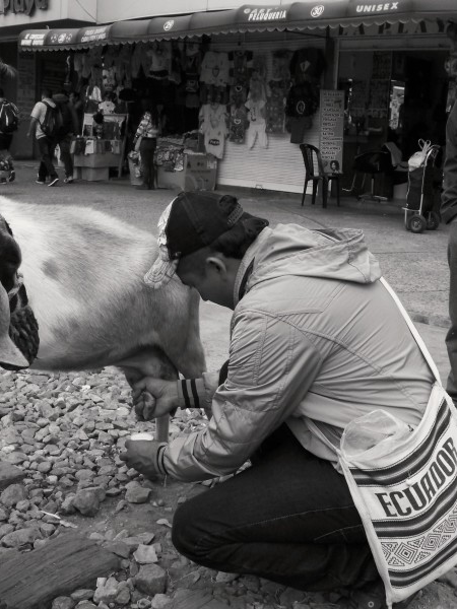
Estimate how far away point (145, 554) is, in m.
3.062
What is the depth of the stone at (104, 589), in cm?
282.2
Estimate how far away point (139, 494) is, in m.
3.582
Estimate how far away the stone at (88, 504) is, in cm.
346.5
